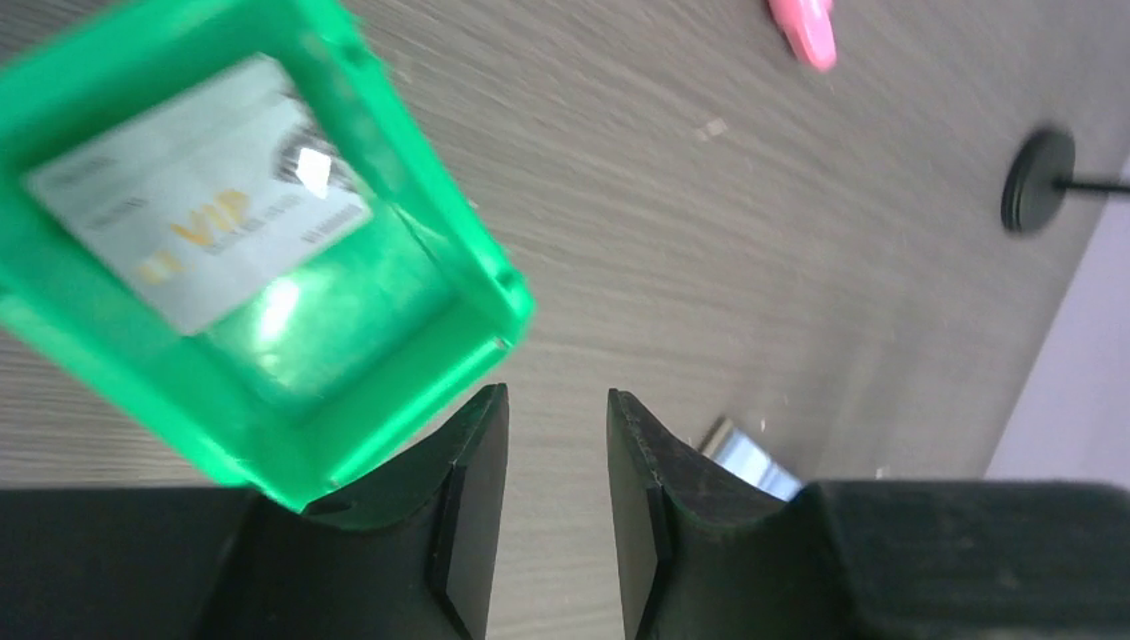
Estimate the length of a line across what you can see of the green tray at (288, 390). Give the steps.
Physical size ≈ 11.8 cm
Opposite edges: (53, 358), (412, 121)
Size in pixels = sqrt((412 - 53)^2 + (358 - 121)^2) = 430 px
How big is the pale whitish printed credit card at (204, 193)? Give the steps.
Physical size ≈ 8.6 cm
Opposite edges: (103, 260), (312, 123)
Size in pixels = sqrt((312 - 103)^2 + (260 - 123)^2) = 250 px
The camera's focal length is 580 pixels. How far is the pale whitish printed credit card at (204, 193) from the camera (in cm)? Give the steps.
Depth = focal length * physical size / size in pixels = 580 * 8.6 / 250 = 20.0 cm
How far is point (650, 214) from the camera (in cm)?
34.1
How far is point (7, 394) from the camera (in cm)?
20.9
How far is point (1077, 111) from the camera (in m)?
0.595
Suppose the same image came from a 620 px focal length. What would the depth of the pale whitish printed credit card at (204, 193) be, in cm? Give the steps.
Depth = focal length * physical size / size in pixels = 620 * 8.6 / 250 = 21.3 cm
